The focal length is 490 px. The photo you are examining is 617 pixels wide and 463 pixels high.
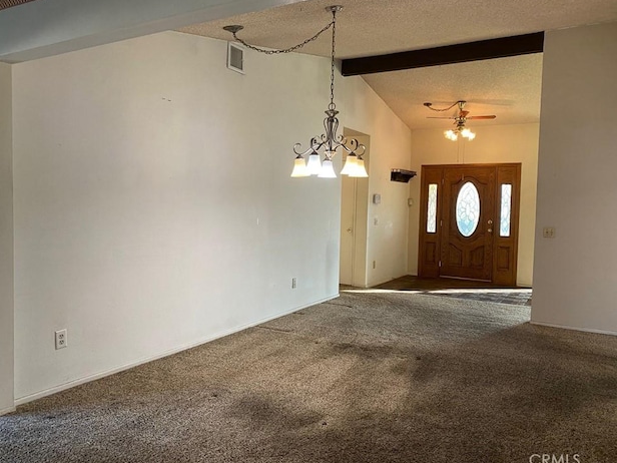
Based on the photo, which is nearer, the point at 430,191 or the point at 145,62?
the point at 145,62

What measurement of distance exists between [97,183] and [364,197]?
455 centimetres

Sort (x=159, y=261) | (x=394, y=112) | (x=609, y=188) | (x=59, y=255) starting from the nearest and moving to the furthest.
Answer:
1. (x=59, y=255)
2. (x=159, y=261)
3. (x=609, y=188)
4. (x=394, y=112)

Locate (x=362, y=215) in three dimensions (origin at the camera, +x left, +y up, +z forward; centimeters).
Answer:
(-81, 23, 743)

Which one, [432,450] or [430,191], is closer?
[432,450]

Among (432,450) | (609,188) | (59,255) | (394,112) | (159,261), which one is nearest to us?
(432,450)

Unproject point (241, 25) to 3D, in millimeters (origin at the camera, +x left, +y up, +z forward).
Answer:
(552, 1706, 4096)

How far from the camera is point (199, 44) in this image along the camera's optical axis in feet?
13.8

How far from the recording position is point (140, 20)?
2.20 meters

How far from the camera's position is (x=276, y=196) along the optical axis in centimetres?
531

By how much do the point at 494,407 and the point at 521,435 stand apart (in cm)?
36

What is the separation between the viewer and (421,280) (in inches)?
331

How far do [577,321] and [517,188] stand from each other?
133 inches

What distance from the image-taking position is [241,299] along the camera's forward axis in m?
4.89

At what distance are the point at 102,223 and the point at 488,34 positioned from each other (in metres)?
4.06

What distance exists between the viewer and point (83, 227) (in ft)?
11.0

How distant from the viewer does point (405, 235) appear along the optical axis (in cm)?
885

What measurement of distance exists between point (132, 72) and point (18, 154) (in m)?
1.08

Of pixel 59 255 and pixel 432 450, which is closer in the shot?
pixel 432 450

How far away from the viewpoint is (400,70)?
6263 millimetres

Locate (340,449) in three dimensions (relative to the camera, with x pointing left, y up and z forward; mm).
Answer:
(-164, -1129, 2570)

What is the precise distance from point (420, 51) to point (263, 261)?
3.01m

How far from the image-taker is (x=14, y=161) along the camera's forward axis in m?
2.93
